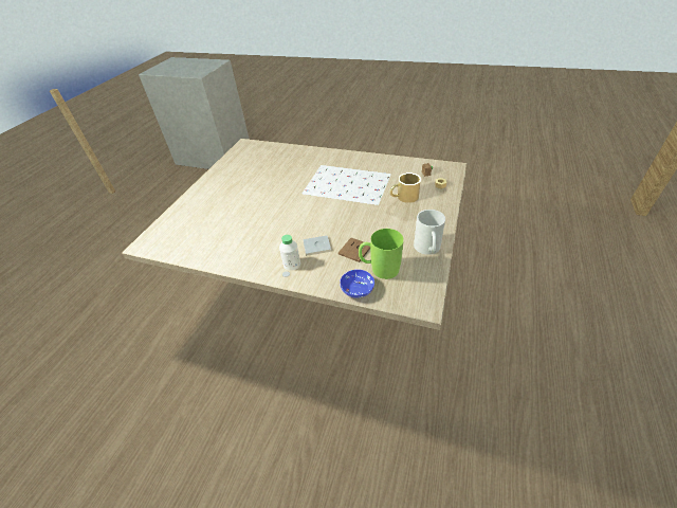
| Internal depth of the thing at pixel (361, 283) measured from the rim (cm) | 3 |
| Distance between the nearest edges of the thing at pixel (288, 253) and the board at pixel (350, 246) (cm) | 12 |
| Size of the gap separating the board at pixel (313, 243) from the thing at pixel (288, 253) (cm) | 3 |
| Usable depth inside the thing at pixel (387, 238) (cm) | 12 |
